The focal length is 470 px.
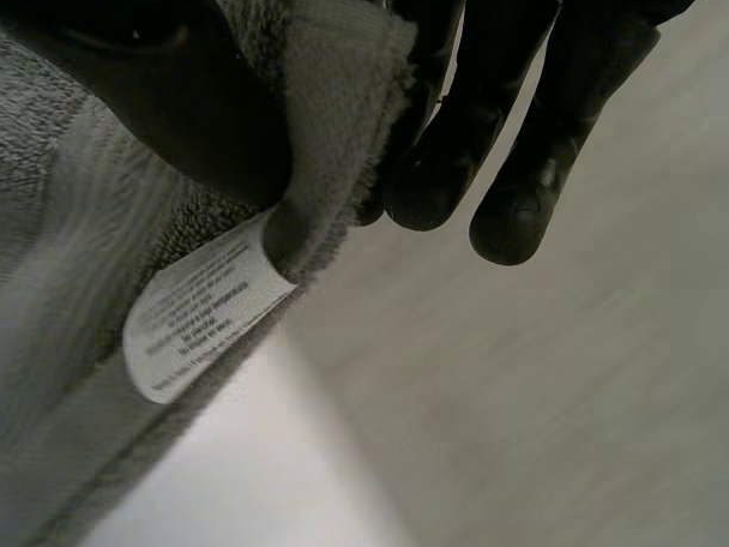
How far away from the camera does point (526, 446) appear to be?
54.9 centimetres

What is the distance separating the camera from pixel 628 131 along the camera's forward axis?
0.535m

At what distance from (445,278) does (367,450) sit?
0.808 ft

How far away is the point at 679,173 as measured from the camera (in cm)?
51.3

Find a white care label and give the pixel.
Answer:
(202,310)

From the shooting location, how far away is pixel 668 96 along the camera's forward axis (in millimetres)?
523

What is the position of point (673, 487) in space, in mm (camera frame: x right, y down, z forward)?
(320, 222, 492)

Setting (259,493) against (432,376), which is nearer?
(259,493)

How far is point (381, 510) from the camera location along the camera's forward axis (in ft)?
1.992

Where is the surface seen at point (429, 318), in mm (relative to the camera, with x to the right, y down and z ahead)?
(83, 57, 605)

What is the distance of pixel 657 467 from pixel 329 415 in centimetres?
38.6

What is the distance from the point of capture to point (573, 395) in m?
0.535

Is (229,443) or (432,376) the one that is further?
(432,376)

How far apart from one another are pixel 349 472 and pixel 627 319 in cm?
39.0

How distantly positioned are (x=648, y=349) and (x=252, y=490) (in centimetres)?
44.0

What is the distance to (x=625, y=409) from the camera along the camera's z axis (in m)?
0.514

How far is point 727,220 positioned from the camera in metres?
0.493
